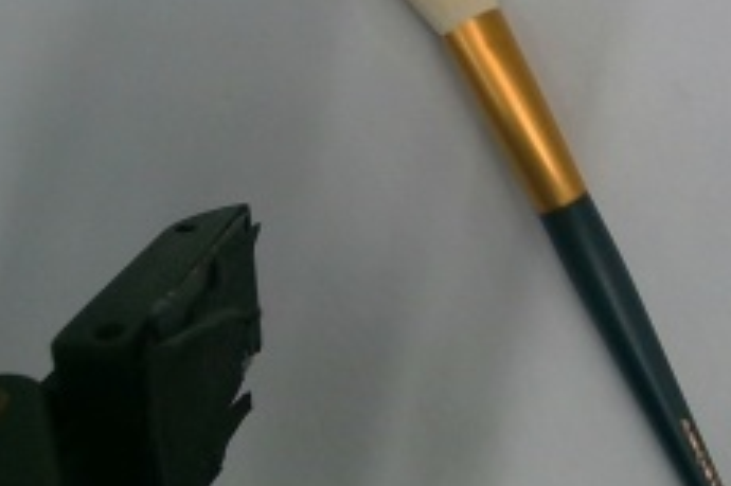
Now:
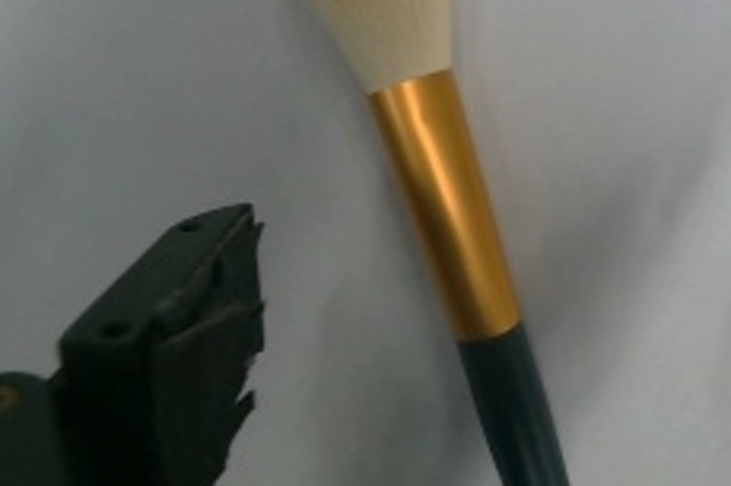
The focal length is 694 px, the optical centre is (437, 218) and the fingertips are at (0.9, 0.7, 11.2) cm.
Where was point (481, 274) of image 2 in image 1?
[548, 159]
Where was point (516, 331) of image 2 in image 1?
[583, 202]
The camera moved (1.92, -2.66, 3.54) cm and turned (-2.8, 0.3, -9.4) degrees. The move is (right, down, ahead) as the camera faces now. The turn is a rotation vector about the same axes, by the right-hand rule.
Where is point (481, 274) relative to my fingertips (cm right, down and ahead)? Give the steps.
In image 1: (548, 159)
Lens distortion: small
With the camera's turn undone = (548, 159) rotated by (2.8, -0.3, 9.4) degrees = (556, 144)
Parallax in y = 144 - 274 = -130 px
Pixels from centre = 144 - 218 = -74 px
Depth = (focal length * move down - pixels from centre * move ahead) / parallax = (694 * (-2.66) - (-74) * 3.54) / (-130) = (-1846.04 - (-261.96)) / (-130) = -1584.08 / (-130) = 12.2 cm
Right of the camera = (x - centre x) * depth / focal length = (481 - 437) * 12.2 / 694 = 0.8 cm
Down from the camera = (y - centre y) * depth / focal length = (274 - 218) * 12.2 / 694 = 1.0 cm
From the fingertips = (right, down, depth) - fingertips = (0.8, 1.0, 12.2) - (0.9, 0.7, 11.2) = (-0.1, 0.3, 1.0) cm
Between the fingers? maybe
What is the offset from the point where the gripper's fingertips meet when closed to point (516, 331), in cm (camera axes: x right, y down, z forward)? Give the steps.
In image 1: (583, 202)
Lens distortion: small
With the camera's turn undone = (583, 202) rotated by (2.8, -0.3, 9.4) degrees = (583, 192)
Parallax in y = 192 - 331 = -139 px
Pixels from centre = 192 - 218 = -26 px
Depth = (focal length * move down - pixels from centre * move ahead) / parallax = (694 * (-2.66) - (-26) * 3.54) / (-139) = (-1846.04 - (-92.04)) / (-139) = -1754 / (-139) = 12.6 cm
Right of the camera = (x - centre x) * depth / focal length = (516 - 437) * 12.6 / 694 = 1.4 cm
Down from the camera = (y - centre y) * depth / focal length = (331 - 218) * 12.6 / 694 = 2.1 cm
From the fingertips = (right, down, depth) - fingertips = (1.4, 2.1, 12.6) - (0.9, 0.7, 11.2) = (0.5, 1.4, 1.4) cm
Between the fingers? no
